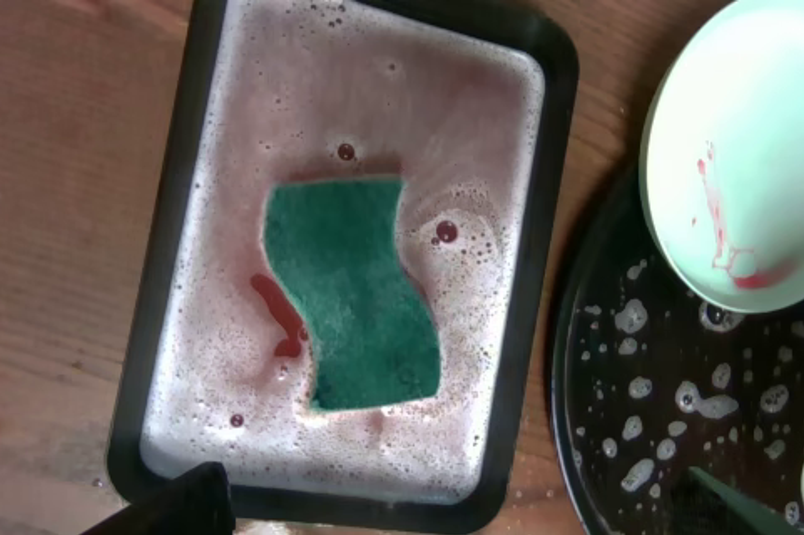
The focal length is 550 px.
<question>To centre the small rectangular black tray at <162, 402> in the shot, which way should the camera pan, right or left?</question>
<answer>left</answer>
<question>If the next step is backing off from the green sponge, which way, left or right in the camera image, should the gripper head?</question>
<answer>right</answer>
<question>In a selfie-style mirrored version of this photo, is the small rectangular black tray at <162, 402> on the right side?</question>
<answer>yes</answer>
